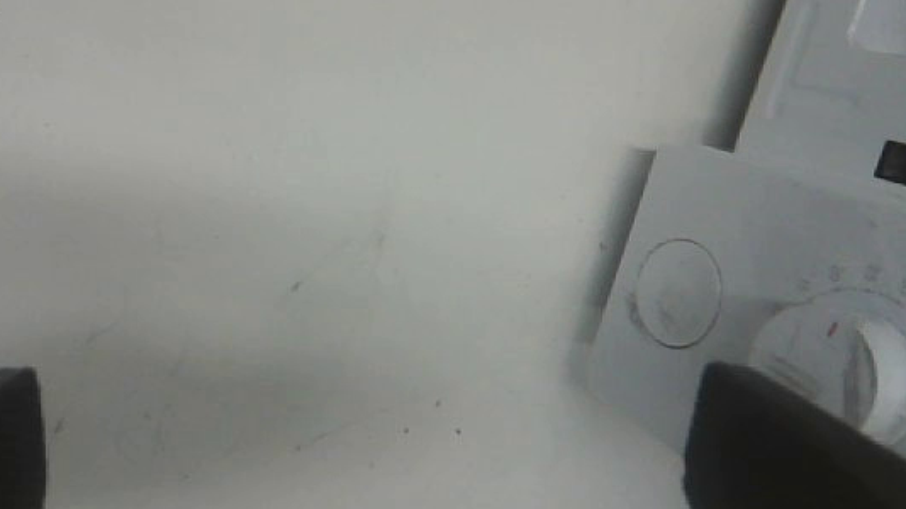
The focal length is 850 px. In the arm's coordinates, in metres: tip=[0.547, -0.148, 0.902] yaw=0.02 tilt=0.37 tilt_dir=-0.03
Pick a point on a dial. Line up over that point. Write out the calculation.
Dial: at (859, 365)
Spot straight below the gripper: (176, 137)
Error right in the picture ~ 0.140 m
Error up in the picture ~ -0.037 m
Picture right, in the arm's axes = (cos(yaw), sin(yaw)) = (cos(0.02), sin(0.02)) = (1.000, 0.020)
Picture up, in the arm's axes = (-sin(yaw), cos(yaw)) = (-0.020, 1.000)
Move = error right * picture right + error up * picture up = 0.140 * (1.000, 0.020) + (-0.037) * (-0.020, 1.000) = (0.141, -0.034) m
New position = tip + move = (0.547, -0.148) + (0.141, -0.034) = (0.688, -0.182) m
Length of the move = sqrt(0.141**2 + (-0.034)**2) = 0.145 m
Lined up before moving (within 0.02 m)? 0.145 >= 0.02, so no
